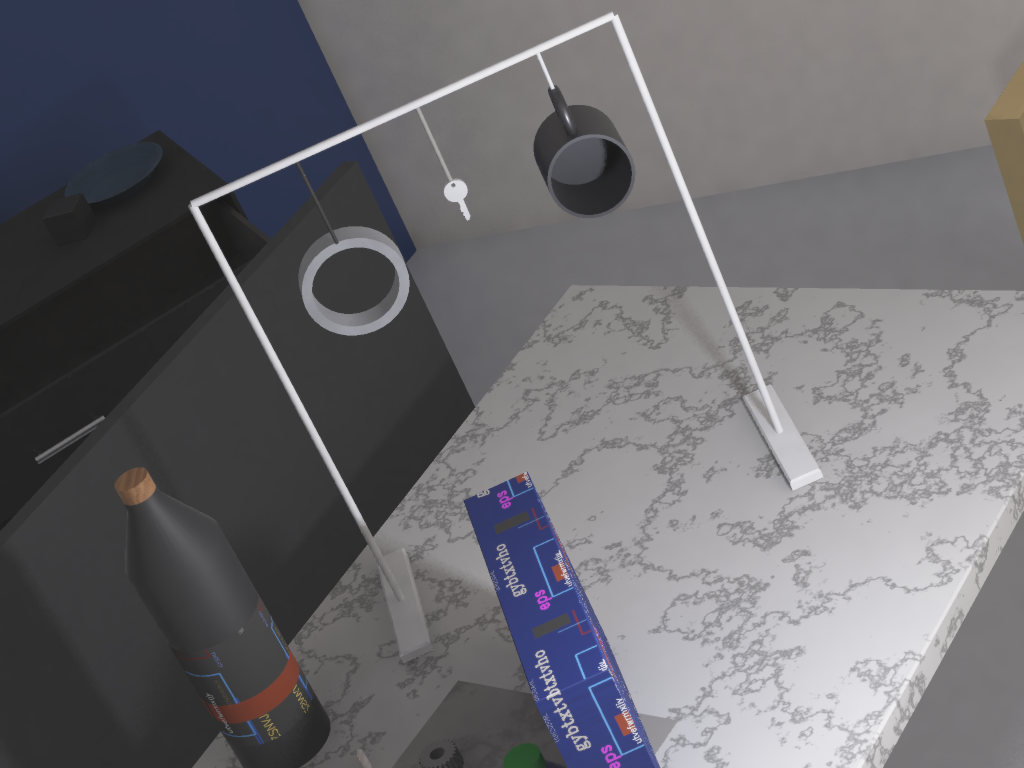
<question>Compute the norm of the vector from the surface at (x=75, y=705) to the bottle near (x=219, y=629). (Unit: feet) Digits only.</question>
<answer>1.3</answer>
<question>Estimate, in the real 3D scene, the distance from the box near (x=557, y=632) to the mug near (x=583, y=159). (Unit: feet) Digits only.</question>
<answer>1.6</answer>
<question>By how much does the camera's distance to the surface at (x=332, y=566) exceed its distance to the mug near (x=583, y=159)? (Unit: feet) Digits only.</question>
<answer>1.9</answer>
